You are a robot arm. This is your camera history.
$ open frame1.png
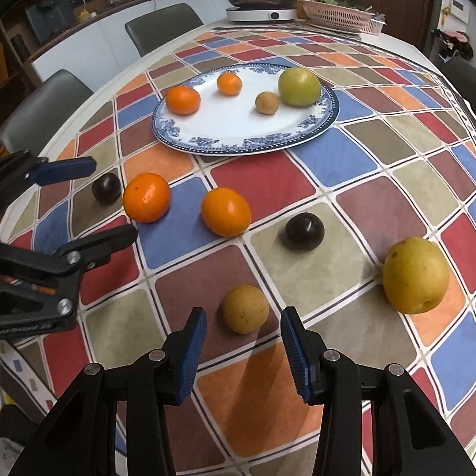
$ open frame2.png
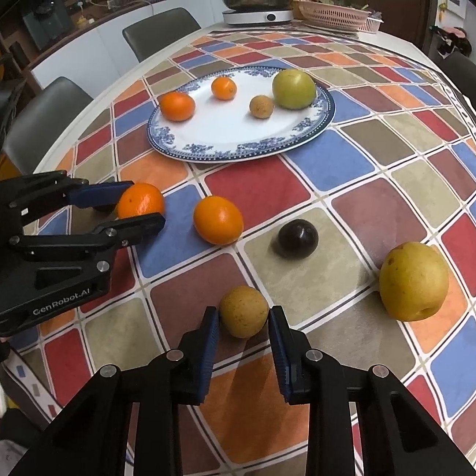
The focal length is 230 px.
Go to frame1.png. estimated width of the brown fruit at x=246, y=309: 2.7 centimetres
